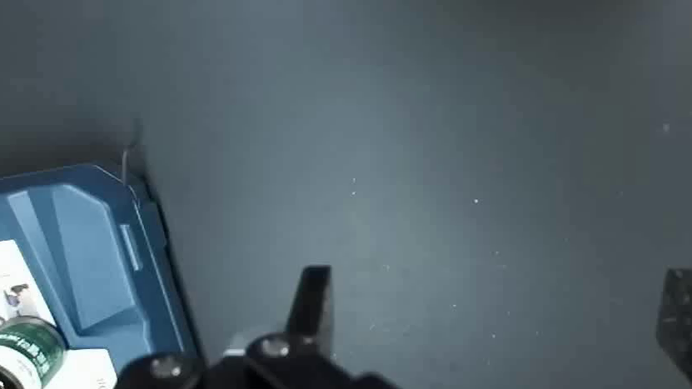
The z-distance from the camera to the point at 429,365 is sixty-five centimetres.
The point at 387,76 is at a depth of fifty-seven centimetres.
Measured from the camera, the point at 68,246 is fifty-three centimetres away.
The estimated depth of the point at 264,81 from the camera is fifty-seven centimetres.
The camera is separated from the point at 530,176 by fifty-nine centimetres.
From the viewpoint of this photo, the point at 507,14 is fifty-five centimetres away.
